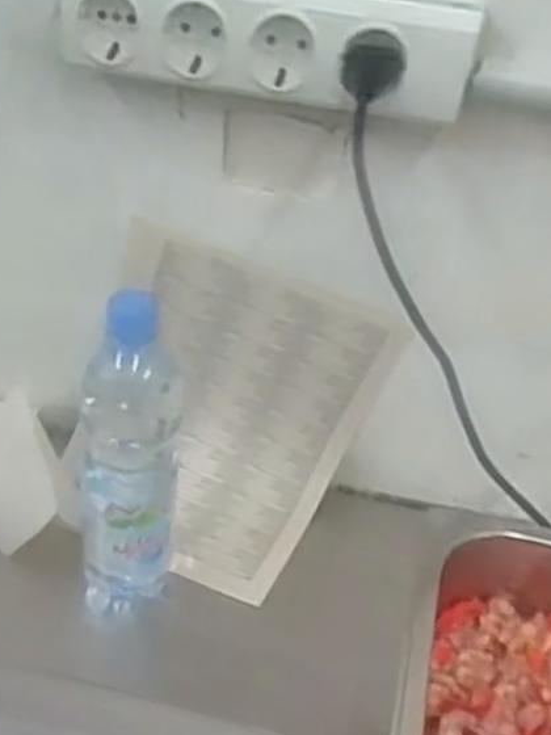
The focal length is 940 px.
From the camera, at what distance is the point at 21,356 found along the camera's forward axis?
747 mm

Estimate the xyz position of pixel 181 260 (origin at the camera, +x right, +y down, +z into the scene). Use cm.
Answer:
(-7.0, -7.7, 71.2)

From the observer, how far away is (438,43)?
0.571 m

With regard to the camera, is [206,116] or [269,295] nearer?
[206,116]

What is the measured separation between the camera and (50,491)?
0.701 metres

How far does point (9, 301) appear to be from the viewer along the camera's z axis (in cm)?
74.9

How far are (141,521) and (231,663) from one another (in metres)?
0.205

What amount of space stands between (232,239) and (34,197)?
0.480 ft

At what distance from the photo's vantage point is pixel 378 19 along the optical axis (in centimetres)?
57.0

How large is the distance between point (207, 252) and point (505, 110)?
8.57 inches

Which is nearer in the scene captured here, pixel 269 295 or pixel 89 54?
pixel 89 54

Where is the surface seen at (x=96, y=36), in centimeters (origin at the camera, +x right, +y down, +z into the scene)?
(-10.9, -19.5, 59.3)

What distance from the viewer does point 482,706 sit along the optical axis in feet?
1.673

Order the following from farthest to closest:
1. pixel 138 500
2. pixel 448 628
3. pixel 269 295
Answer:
pixel 269 295
pixel 138 500
pixel 448 628

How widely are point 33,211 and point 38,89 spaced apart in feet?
0.270

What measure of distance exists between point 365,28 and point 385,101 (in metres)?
0.040

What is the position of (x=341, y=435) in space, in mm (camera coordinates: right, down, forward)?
(52, 56, 773)

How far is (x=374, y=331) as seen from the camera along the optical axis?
2.334 feet

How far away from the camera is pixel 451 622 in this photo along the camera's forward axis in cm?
58.0

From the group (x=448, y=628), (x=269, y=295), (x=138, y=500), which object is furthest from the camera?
(x=269, y=295)

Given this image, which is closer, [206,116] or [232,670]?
[206,116]

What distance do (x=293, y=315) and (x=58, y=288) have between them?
0.181 meters

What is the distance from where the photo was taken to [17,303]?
2.448 ft
